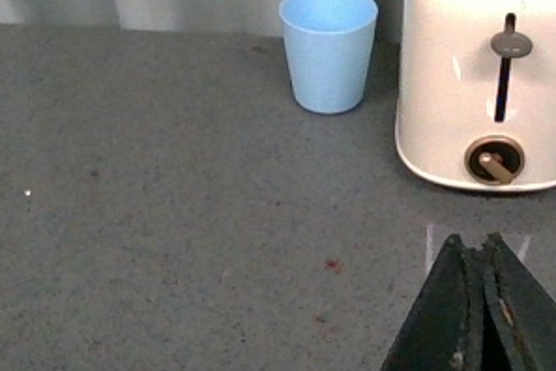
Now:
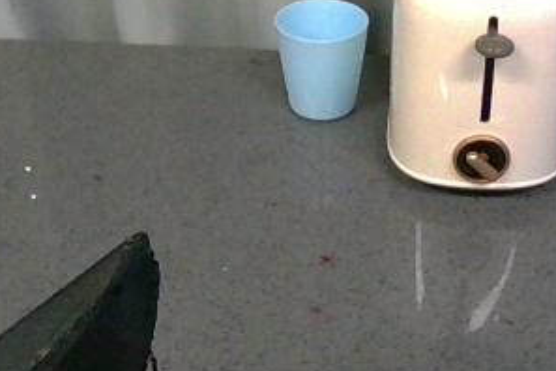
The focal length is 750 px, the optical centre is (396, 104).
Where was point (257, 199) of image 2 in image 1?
[260, 198]
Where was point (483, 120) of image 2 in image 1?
[498, 121]
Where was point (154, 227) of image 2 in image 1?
[152, 228]
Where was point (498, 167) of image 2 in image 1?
[512, 169]
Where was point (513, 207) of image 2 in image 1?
[527, 208]
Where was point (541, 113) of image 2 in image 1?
out of view
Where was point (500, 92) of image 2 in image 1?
[516, 92]
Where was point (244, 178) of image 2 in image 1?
[246, 176]
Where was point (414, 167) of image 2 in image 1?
[424, 167]
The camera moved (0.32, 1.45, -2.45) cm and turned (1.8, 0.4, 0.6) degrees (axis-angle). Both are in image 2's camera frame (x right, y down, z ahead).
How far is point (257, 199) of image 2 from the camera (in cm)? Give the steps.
Match in image 1: (260, 198)
Lens distortion: small
Corrected for the turn = (260, 198) rotated by (-1.8, -0.4, -0.6) degrees = (255, 224)
Parallax in y = 224 - 199 = 25 px
Pixels from centre = 224 - 104 = 120 px
Depth = (focal length * move down - pixels from centre * move ahead) / parallax = (750 * 1.45 - 120 * (-2.45)) / 25 = (1087.5 - (-294)) / 25 = 1381.5 / 25 = 55.3 cm
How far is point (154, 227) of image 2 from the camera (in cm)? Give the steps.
Match in image 1: (152, 228)
Lens distortion: small
Corrected for the turn = (152, 228) rotated by (-1.8, -0.4, -0.6) degrees = (146, 255)
Parallax in y = 255 - 227 = 28 px
Pixels from centre = 255 - 104 = 151 px
Depth = (focal length * move down - pixels from centre * move ahead) / parallax = (750 * 1.45 - 151 * (-2.45)) / 28 = (1087.5 - (-369.95)) / 28 = 1457.45 / 28 = 52.1 cm
